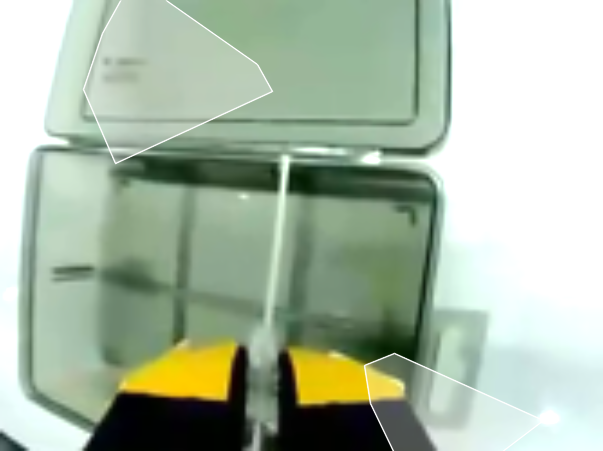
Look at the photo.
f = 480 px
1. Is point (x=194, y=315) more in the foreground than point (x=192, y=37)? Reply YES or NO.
NO
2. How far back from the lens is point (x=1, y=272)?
approx. 251 mm
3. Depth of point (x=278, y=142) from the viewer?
approx. 153 mm
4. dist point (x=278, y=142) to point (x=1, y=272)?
approx. 208 mm
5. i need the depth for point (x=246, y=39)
approx. 165 mm
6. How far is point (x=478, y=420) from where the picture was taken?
approx. 163 mm
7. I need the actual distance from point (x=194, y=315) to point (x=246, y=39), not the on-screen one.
approx. 115 mm
